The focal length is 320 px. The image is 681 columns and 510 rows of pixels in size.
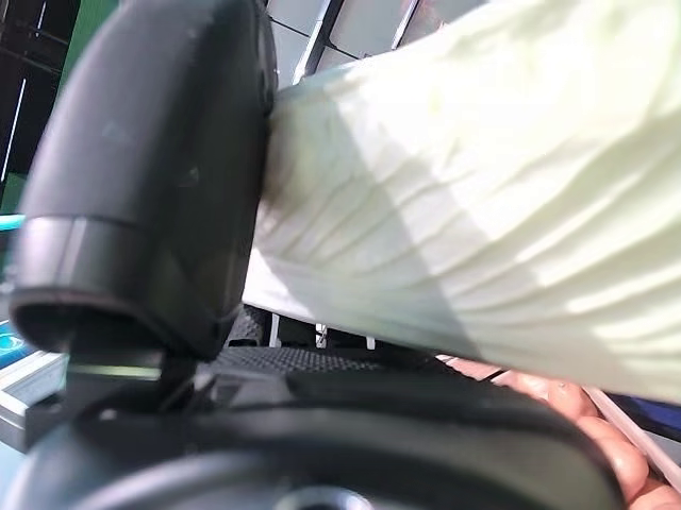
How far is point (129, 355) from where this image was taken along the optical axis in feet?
0.171

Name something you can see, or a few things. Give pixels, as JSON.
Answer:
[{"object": "pale stem", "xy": [480, 234]}]

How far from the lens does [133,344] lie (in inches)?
2.06

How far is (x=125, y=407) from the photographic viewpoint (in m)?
0.051

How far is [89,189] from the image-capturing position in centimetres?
4.8

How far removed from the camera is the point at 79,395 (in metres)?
0.051

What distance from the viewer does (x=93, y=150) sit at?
0.163ft
